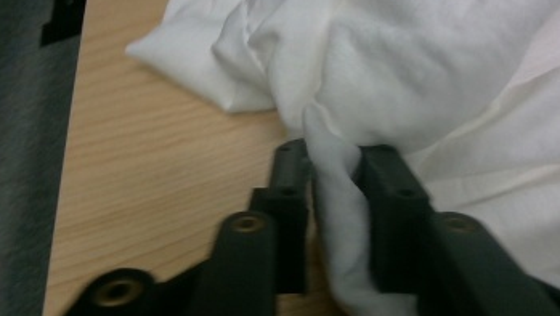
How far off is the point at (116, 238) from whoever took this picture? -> 5.7 in
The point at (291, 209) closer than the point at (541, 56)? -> Yes
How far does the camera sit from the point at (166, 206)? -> 5.7 in
